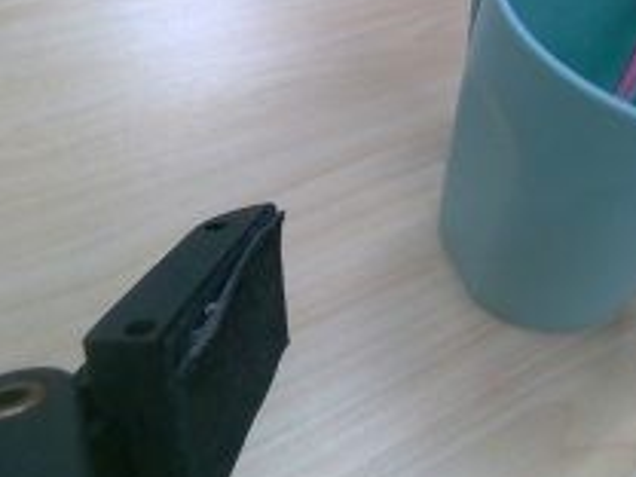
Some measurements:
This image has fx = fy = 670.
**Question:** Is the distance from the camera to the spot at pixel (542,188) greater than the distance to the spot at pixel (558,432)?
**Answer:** no

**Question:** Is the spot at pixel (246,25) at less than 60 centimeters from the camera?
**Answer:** yes

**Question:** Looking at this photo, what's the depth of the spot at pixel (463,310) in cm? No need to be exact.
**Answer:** 21 centimeters

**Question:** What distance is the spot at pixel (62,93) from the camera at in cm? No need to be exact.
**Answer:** 25 centimeters

